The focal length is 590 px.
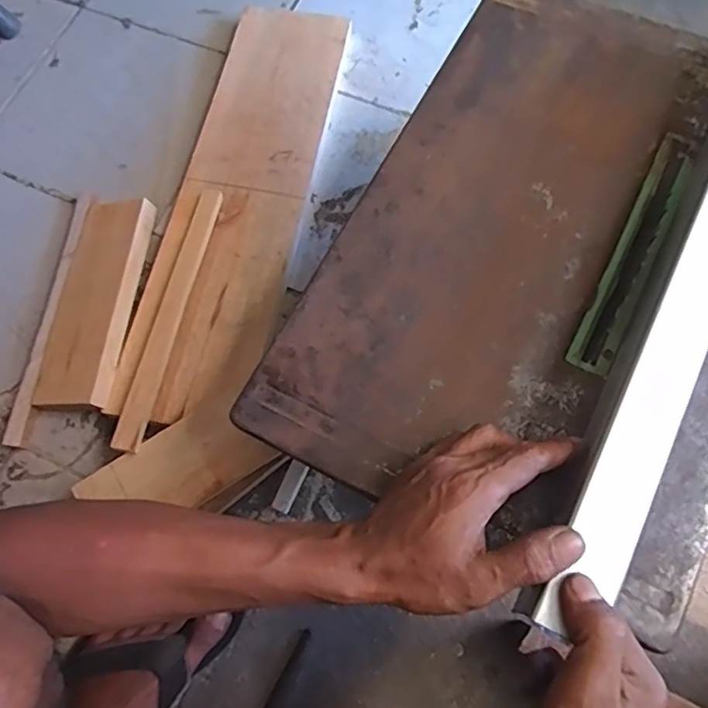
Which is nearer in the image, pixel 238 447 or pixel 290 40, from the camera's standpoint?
pixel 238 447

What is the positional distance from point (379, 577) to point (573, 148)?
0.385 meters

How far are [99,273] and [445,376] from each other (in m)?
0.461

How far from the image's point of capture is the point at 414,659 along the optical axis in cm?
58.7

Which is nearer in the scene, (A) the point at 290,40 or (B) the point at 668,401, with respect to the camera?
(B) the point at 668,401

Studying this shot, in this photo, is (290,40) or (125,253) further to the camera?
(290,40)

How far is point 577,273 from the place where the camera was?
1.514ft

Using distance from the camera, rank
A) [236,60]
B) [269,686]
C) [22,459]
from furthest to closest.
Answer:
[236,60], [22,459], [269,686]

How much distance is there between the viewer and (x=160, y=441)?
0.609 meters

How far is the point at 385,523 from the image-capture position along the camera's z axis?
356 millimetres

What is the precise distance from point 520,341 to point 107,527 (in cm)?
31.1

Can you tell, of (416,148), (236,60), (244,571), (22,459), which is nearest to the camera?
(244,571)

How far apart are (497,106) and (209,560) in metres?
0.435

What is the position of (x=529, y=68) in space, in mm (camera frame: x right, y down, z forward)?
(158, -257, 531)

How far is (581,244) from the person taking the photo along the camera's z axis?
46.9 cm

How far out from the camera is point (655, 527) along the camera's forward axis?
39.4 centimetres

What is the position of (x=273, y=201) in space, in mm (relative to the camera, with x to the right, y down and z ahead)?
(-100, -191, 737)

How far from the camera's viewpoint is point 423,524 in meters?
0.338

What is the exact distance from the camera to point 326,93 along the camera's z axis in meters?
0.788

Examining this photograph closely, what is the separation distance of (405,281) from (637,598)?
10.74 inches

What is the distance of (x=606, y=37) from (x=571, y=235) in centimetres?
21.3

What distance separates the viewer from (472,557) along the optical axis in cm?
32.7

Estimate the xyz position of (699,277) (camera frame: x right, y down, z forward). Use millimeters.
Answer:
(221, -49, 377)
